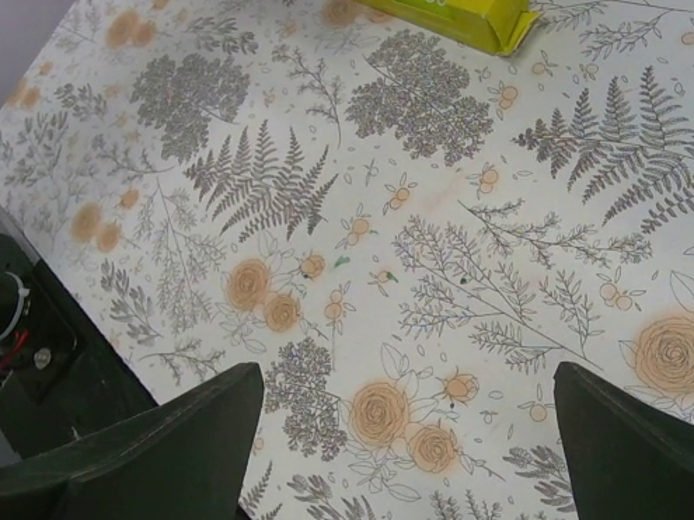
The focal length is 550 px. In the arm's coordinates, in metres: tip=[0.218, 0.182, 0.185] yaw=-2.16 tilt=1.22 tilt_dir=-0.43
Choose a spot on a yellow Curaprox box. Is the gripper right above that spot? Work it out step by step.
Yellow Curaprox box: pixel (471, 2)
Going straight down, the gripper lands at: (536, 428)
Error right in the picture ≈ -0.014 m
Error up in the picture ≈ 0.262 m
Picture right, in the arm's axes = (cos(yaw), sin(yaw)) = (cos(-2.16), sin(-2.16)) = (-0.556, -0.831)
Picture up, in the arm's axes = (-sin(yaw), cos(yaw)) = (0.831, -0.556)
Move = error right × picture right + error up × picture up = -0.014 × (-0.556, -0.831) + 0.262 × (0.831, -0.556) = (0.226, -0.134) m
Target = tip + move = (0.218, 0.182) + (0.226, -0.134) = (0.444, 0.048) m
Distance to move = √(0.226² + (-0.134)²) = 0.263 m
Lined up (within 0.02 m)? 0.263 ≥ 0.02, so no
